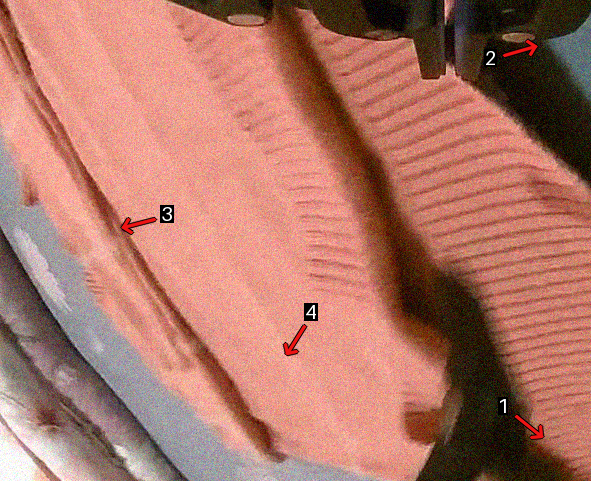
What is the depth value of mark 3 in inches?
19.0 inches
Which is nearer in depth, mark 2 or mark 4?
Mark 2
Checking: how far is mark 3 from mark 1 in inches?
13.7 inches
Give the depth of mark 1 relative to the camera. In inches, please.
10.5 inches
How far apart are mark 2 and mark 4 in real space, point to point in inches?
10.8 inches
